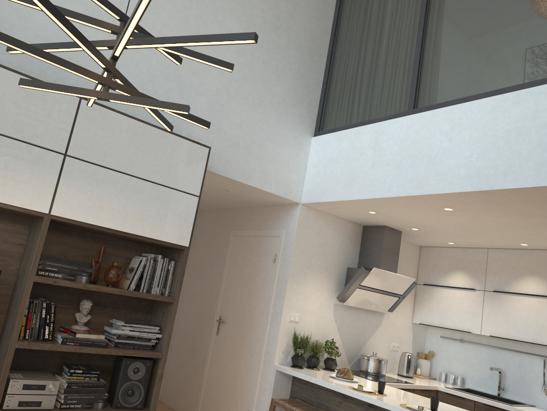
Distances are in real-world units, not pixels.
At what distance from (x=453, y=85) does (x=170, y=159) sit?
227cm

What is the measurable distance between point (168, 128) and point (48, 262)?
1.43 m

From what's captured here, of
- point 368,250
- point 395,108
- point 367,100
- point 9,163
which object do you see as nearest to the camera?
point 9,163

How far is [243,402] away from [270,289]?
3.65 feet

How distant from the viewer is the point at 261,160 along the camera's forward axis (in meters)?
4.43

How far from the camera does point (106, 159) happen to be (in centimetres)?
317

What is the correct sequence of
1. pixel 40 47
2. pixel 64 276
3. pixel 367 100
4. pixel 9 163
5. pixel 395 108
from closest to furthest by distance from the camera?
1. pixel 40 47
2. pixel 9 163
3. pixel 64 276
4. pixel 395 108
5. pixel 367 100

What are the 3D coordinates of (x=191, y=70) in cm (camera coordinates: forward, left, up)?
(401, 69, 114)

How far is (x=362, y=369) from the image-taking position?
16.3 ft

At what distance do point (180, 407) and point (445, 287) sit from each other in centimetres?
338

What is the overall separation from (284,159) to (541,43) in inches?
90.4

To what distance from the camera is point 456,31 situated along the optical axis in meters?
3.84

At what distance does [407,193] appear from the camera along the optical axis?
3748mm

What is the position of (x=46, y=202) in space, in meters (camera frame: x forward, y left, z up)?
(2.93, 1.40, 0.02)

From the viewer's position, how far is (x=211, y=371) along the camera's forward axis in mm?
5137

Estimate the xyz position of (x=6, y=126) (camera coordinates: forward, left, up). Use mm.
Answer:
(2806, 1584, 467)

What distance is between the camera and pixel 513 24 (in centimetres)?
346

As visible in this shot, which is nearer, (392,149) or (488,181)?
(488,181)

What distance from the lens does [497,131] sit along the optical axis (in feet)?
10.8

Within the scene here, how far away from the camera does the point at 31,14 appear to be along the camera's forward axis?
324 centimetres

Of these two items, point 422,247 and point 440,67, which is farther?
point 422,247

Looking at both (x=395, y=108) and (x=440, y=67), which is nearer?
(x=440, y=67)

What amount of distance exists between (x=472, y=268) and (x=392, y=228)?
110 cm
